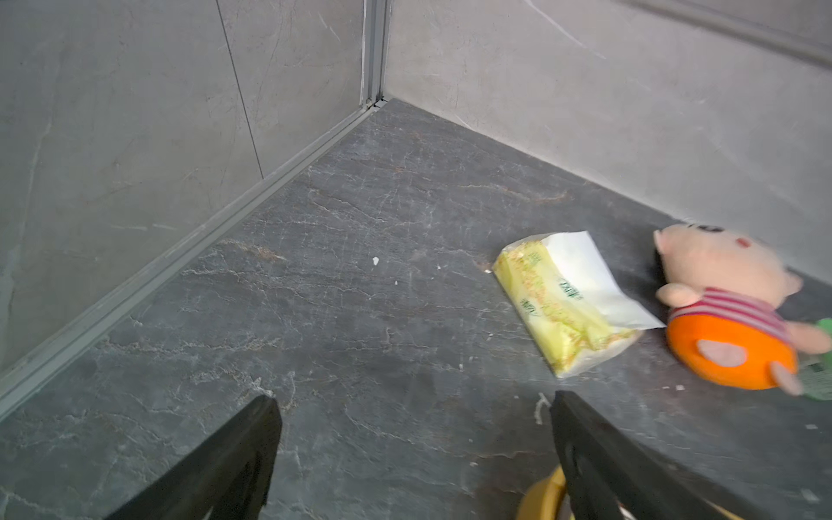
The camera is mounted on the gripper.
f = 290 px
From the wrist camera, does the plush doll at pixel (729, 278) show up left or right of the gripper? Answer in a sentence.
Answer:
Relative to the end effector, the plush doll falls on the right.
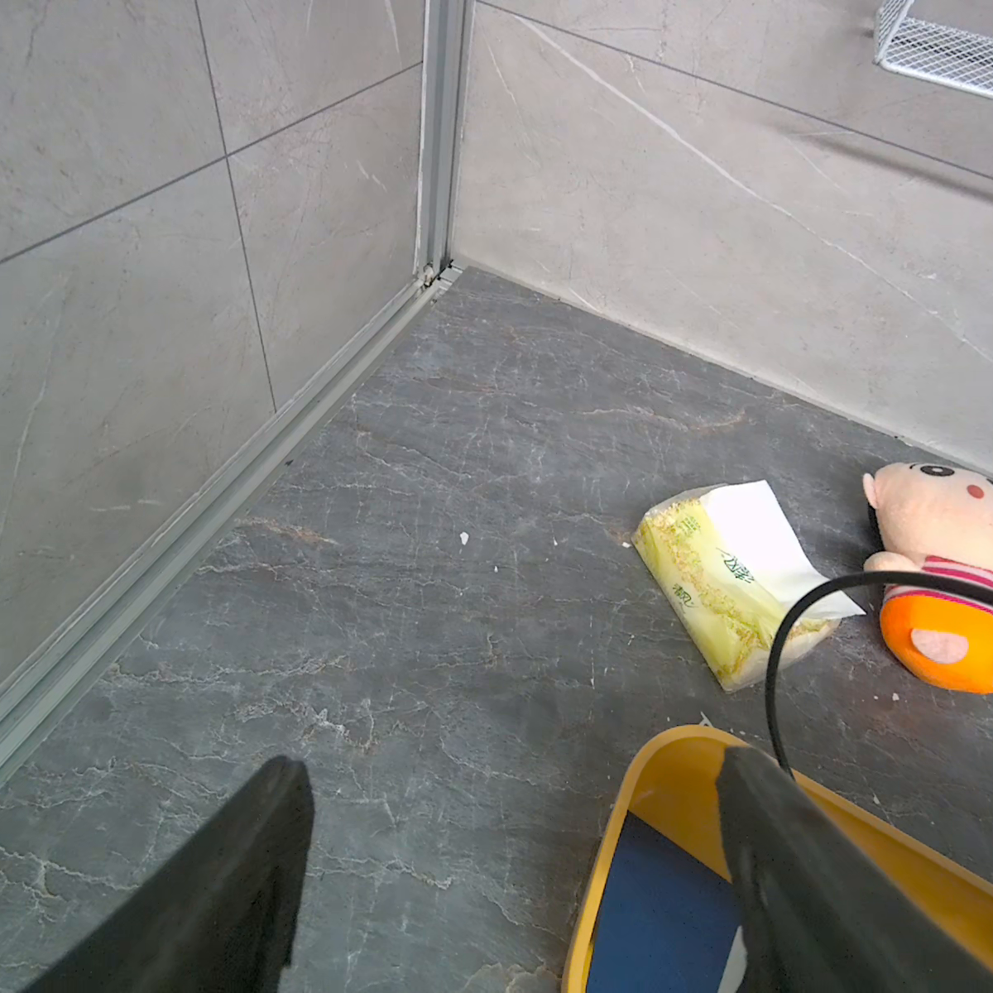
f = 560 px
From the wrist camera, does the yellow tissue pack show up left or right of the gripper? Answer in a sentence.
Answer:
Relative to the end effector, the yellow tissue pack falls on the right.
